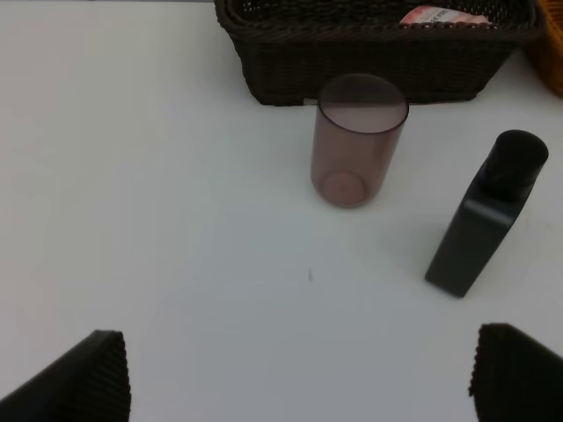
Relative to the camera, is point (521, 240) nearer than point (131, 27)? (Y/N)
Y
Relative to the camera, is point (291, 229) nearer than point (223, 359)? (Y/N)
N
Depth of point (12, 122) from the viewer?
493 millimetres
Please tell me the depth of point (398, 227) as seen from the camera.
454 millimetres
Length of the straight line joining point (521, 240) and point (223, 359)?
266 millimetres
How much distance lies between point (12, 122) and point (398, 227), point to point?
360 millimetres
